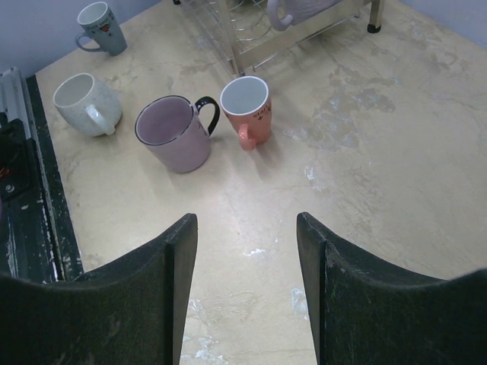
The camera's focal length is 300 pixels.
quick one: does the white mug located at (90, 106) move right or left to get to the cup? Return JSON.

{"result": "right"}

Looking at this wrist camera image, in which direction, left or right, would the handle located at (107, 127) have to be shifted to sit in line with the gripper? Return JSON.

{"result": "right"}

